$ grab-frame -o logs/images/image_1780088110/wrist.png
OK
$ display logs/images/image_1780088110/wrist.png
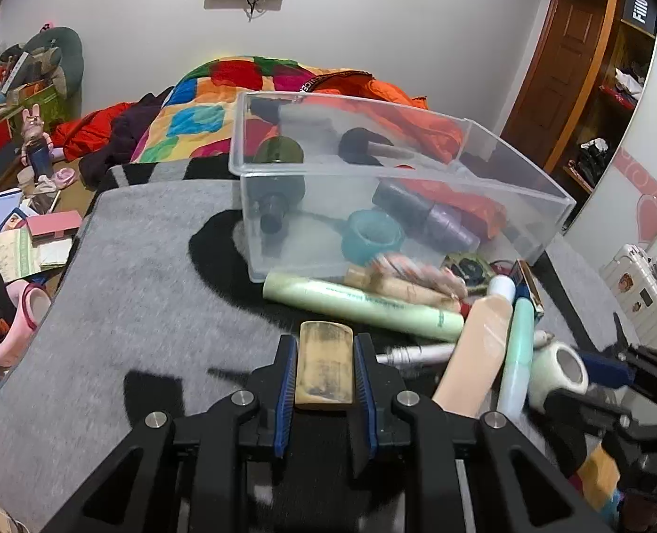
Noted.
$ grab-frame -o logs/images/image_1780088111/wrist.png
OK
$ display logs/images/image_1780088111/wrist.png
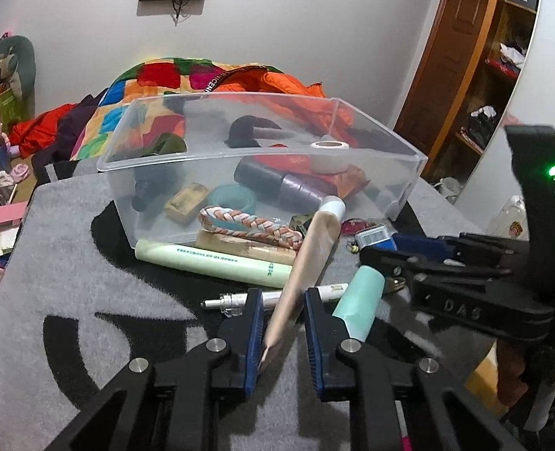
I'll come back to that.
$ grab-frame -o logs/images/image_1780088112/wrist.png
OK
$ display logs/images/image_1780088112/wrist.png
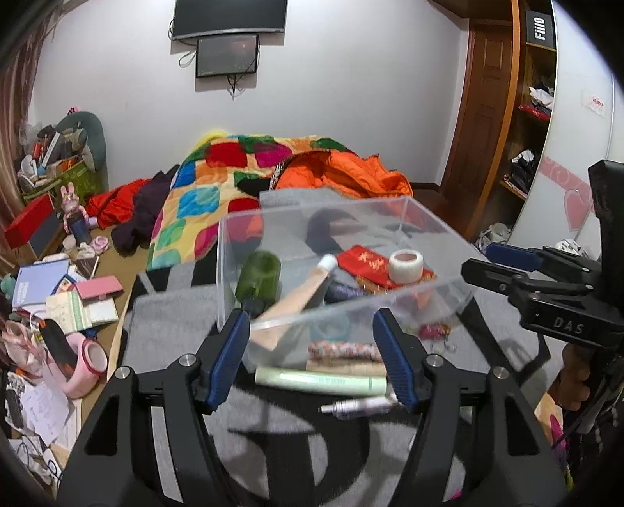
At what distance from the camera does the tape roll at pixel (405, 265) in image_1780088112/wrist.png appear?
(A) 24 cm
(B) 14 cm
A
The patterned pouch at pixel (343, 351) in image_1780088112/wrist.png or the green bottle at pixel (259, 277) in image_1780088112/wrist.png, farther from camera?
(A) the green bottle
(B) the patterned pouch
A
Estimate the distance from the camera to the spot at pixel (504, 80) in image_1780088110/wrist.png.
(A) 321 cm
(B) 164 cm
B
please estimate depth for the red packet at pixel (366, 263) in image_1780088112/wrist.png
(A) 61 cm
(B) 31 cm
B
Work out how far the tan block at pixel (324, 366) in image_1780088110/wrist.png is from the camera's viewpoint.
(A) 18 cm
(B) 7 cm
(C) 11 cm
C
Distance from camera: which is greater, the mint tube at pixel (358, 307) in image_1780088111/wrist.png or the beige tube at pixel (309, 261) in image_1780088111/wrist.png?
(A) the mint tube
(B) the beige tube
B
